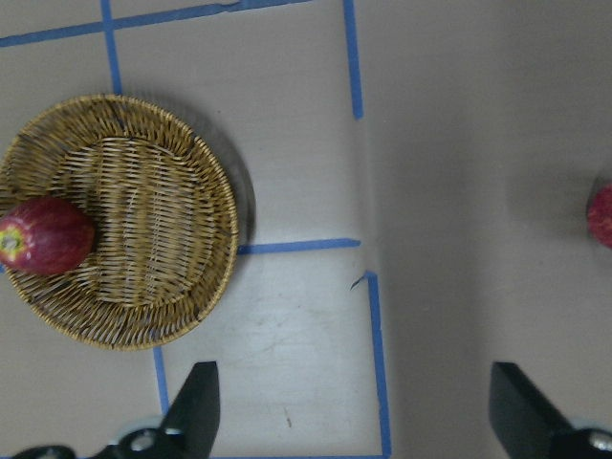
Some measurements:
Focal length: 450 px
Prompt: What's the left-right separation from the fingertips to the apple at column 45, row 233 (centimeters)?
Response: 25.4 centimeters left, more or less.

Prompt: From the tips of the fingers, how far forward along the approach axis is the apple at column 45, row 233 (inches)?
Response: The apple at column 45, row 233 is 9.1 inches ahead.

